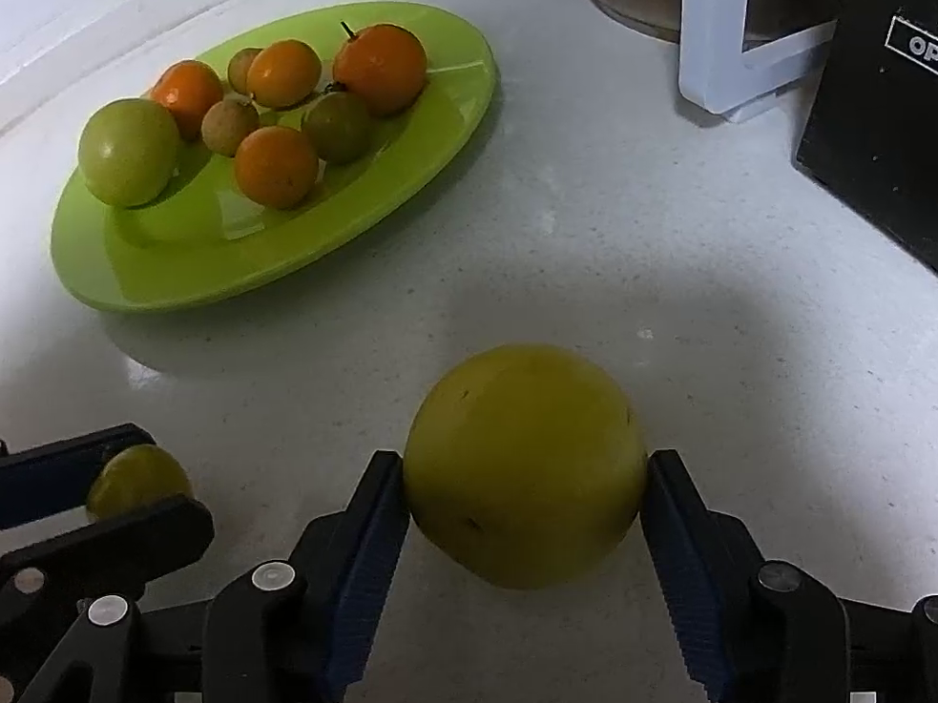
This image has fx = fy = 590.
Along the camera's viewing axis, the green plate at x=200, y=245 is 20.2cm out.
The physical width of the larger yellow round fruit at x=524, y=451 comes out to 4.6cm.
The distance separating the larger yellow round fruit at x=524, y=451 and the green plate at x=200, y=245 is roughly 16.9cm.
